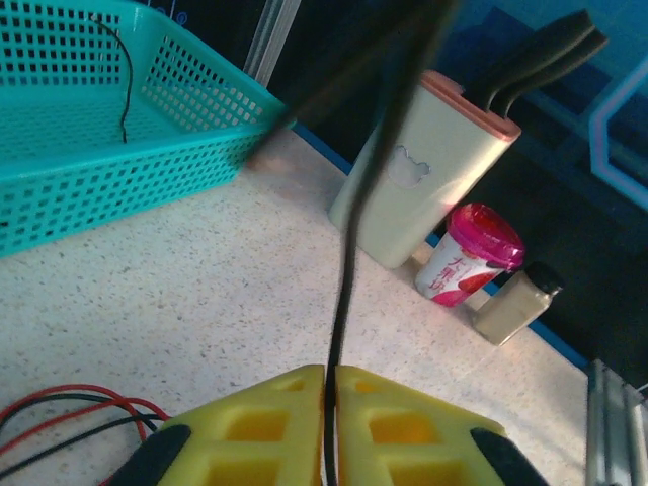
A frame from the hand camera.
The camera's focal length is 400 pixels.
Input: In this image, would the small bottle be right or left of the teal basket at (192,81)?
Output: right
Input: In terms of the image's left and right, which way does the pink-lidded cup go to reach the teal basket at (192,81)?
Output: left
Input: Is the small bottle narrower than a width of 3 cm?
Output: nope
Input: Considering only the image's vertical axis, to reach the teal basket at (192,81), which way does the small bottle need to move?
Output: up
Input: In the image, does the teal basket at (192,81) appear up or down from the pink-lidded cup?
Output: up
